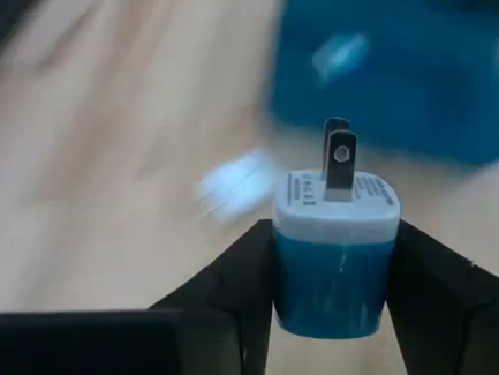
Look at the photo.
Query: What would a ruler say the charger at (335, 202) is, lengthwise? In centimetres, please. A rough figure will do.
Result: 6 cm.
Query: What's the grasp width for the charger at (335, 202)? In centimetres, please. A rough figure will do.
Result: 3 cm.
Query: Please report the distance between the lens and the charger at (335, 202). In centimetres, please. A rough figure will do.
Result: 9 cm.
